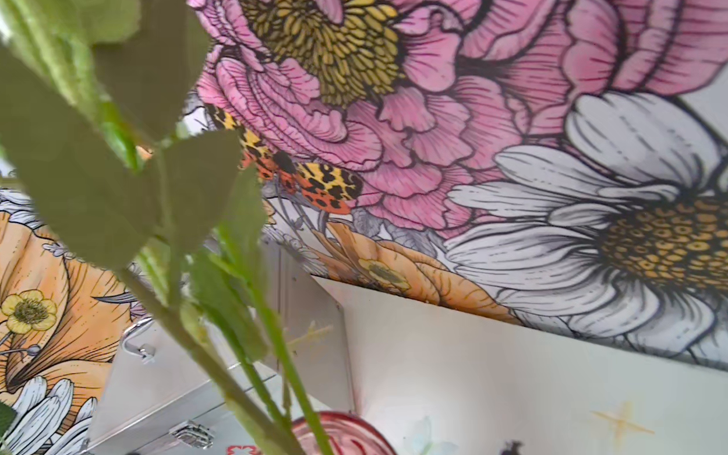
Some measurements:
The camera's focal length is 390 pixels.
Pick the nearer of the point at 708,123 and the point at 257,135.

the point at 708,123

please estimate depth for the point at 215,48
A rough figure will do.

about 27cm

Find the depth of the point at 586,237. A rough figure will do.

about 25cm

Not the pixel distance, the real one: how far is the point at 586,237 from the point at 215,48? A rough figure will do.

about 27cm

